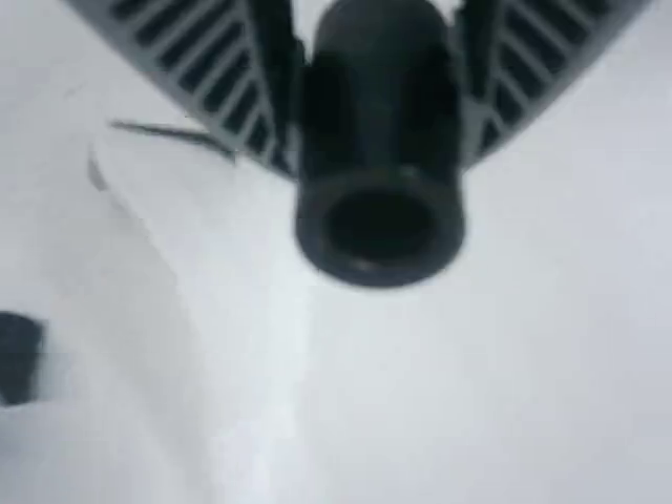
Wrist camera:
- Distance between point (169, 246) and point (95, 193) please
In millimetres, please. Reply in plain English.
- The segment joining point (169, 246) and point (95, 193) has a length of 41 mm.
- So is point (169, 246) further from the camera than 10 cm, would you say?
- yes
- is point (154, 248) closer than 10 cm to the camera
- no
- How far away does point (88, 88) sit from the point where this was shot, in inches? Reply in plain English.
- The distance from the camera to point (88, 88) is 8.0 in.
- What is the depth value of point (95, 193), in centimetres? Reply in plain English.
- In camera coordinates, point (95, 193) has a depth of 22.4 cm.
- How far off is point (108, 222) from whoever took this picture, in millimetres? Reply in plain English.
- The z-distance from the camera to point (108, 222) is 230 mm.
